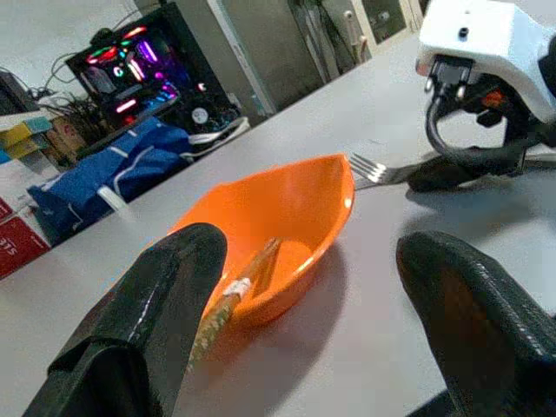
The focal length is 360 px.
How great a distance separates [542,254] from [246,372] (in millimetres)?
173

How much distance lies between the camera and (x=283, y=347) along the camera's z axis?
0.21m

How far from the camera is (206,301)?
0.302ft

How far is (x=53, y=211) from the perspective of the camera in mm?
782

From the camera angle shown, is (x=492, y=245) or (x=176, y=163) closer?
(x=492, y=245)

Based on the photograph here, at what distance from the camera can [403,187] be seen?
0.29 m

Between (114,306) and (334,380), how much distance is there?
0.466 feet

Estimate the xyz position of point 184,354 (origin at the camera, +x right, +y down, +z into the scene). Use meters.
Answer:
(-0.021, 0.032, 0.077)

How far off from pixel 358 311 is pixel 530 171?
14.7cm

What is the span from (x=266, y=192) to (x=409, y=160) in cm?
13.4

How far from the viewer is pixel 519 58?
18.9cm

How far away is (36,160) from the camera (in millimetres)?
933

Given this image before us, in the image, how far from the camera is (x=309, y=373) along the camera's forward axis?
186mm

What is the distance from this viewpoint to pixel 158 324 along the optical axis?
6.2cm

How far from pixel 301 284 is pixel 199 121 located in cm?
89.7

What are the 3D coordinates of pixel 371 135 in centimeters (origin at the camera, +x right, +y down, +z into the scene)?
(10.5, -8.5, 41.5)

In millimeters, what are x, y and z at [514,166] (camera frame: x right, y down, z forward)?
(141, -25, 213)

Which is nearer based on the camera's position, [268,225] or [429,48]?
[429,48]

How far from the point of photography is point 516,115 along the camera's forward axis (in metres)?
0.21

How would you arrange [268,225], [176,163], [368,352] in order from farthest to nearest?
[176,163], [268,225], [368,352]

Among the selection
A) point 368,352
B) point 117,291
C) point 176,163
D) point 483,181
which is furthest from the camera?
point 176,163

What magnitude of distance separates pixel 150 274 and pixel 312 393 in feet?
0.45

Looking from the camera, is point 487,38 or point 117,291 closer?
point 117,291
